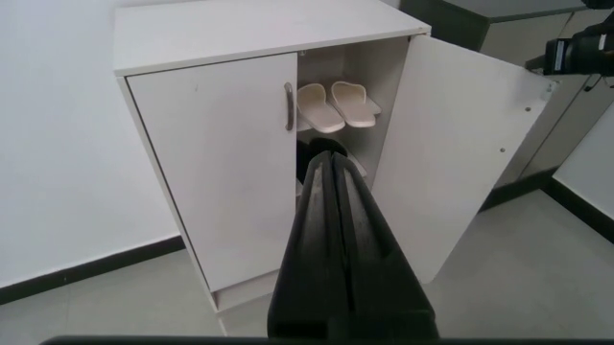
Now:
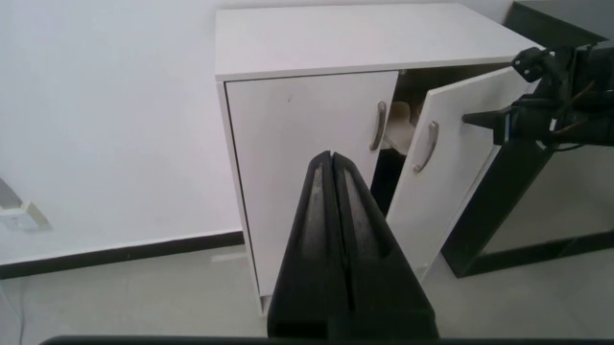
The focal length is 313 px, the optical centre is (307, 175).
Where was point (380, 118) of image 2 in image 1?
[288, 99]
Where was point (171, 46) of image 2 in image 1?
[71, 50]
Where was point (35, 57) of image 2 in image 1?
out of view
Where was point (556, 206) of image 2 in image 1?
hidden
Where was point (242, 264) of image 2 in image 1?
[188, 268]
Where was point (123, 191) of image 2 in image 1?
[45, 210]
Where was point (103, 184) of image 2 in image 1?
[19, 206]
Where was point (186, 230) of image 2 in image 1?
[126, 242]
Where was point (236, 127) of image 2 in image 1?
[147, 122]
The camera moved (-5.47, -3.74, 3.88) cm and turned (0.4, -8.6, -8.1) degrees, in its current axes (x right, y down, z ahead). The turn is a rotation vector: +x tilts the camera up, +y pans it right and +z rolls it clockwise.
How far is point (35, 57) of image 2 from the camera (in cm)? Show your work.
Match in image 1: out of view, so can't triangulate
Depth by eye ≈ 63.3 cm
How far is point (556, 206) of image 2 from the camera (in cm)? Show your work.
Match in image 1: hidden, so can't triangulate
Depth by eye ≈ 98.3 cm
